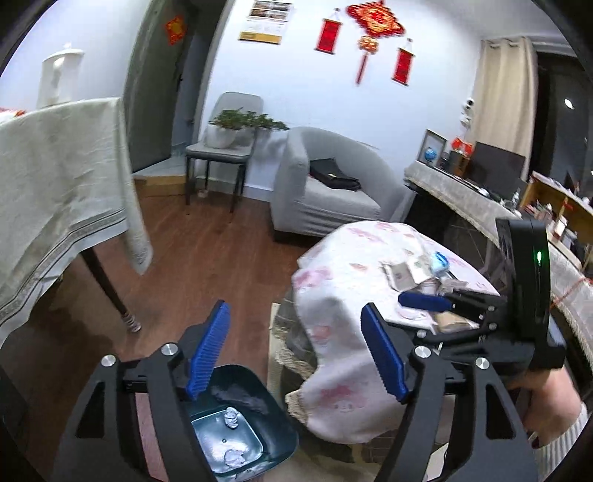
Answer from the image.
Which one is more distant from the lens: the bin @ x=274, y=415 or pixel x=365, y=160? pixel x=365, y=160
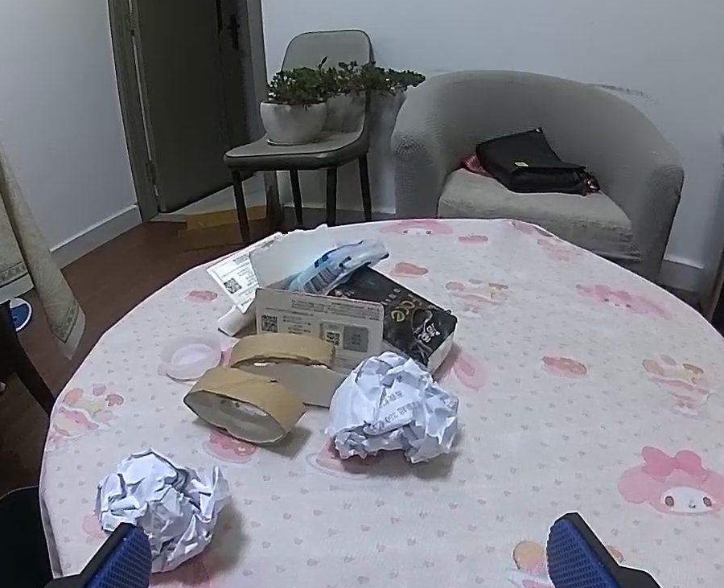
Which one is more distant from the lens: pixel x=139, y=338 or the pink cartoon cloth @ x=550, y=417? pixel x=139, y=338
